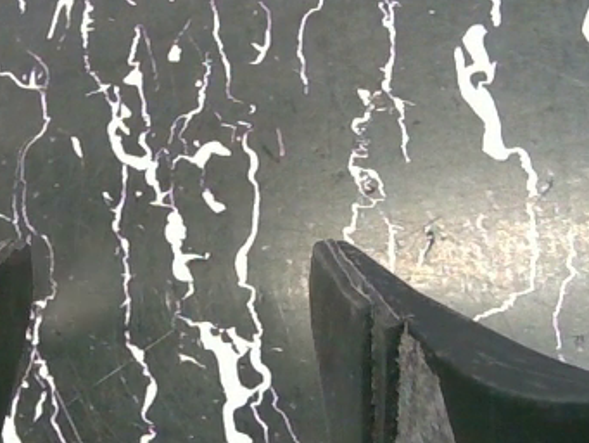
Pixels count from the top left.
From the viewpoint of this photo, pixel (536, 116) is 0.255 m away.
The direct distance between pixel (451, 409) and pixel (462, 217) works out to 0.186 m.
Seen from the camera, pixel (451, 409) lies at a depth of 0.076 m.
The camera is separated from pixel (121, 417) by 0.270 m.
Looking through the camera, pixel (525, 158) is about 0.254 m away.
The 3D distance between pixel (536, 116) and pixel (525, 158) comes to 0.016 m.
